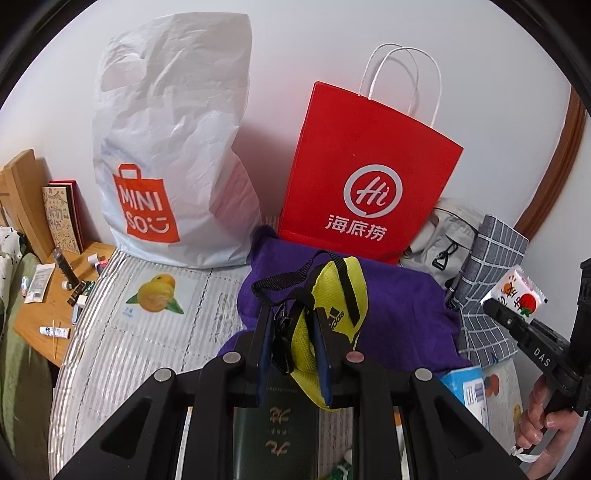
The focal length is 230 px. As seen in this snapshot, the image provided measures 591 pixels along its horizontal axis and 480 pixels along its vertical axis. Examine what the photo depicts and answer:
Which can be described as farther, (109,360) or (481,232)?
(481,232)

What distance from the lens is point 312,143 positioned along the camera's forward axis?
24.7 cm

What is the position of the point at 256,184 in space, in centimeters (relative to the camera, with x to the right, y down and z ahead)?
(-6.6, -13.4, 40.6)

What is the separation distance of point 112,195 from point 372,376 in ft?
1.024

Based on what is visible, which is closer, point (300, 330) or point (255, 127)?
point (300, 330)

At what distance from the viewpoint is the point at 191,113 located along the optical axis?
0.152 m

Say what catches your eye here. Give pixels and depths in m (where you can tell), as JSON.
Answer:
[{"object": "dark book", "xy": [275, 424], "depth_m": 0.158}, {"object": "blue box", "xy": [467, 391]}, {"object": "yellow pouch", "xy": [332, 313]}, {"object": "white plastic bag", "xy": [166, 155], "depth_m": 0.167}, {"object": "purple towel", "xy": [402, 313], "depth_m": 0.345}]

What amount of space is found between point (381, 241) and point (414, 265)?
0.123 m

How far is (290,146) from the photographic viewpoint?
1.168 ft

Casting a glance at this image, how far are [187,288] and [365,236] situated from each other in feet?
0.913

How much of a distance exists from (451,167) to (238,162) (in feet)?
0.958

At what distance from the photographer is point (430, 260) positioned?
38.1 centimetres

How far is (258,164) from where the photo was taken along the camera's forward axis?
1.242ft

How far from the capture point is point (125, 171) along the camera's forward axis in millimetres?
173

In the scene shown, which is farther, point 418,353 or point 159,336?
point 418,353

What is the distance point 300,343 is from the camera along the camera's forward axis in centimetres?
10.6

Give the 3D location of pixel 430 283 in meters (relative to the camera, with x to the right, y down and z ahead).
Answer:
(0.262, 0.051, 0.370)

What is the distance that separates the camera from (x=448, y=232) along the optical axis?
348 mm
